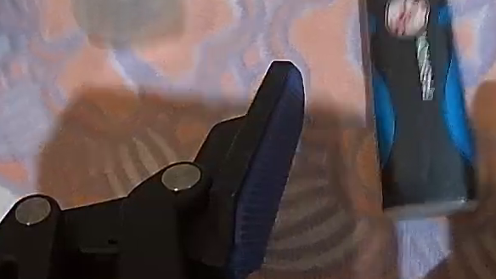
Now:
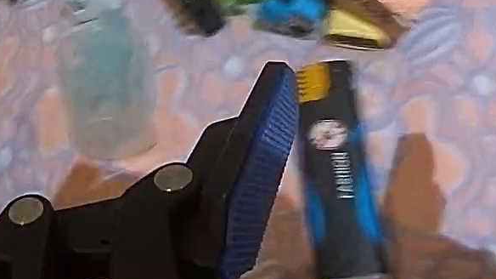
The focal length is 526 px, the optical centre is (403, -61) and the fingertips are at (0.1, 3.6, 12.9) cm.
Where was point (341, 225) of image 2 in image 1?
[419, 135]
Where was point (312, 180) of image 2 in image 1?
[382, 76]
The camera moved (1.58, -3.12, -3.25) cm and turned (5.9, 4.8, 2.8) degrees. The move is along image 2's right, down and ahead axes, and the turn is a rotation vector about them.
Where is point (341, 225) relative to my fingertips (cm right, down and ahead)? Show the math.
Match in image 1: (419, 135)
Lens distortion: too large to triangulate
Estimated depth ≈ 14.3 cm
Right of the camera ≈ -1.9 cm
Down from the camera ≈ 8.7 cm
From the fingertips = (right, down, depth) - fingertips = (-1.9, 8.7, 14.3) - (0.1, 3.6, 12.9) = (-2.0, 5.1, 1.4) cm
Between the fingers? no
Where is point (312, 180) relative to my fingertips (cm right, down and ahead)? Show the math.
Match in image 1: (382, 76)
Lens distortion: too large to triangulate
Estimated depth ≈ 15.4 cm
Right of the camera ≈ -2.9 cm
Down from the camera ≈ 7.7 cm
From the fingertips = (right, down, depth) - fingertips = (-2.9, 7.7, 15.4) - (0.1, 3.6, 12.9) = (-3.0, 4.1, 2.5) cm
Between the fingers? no
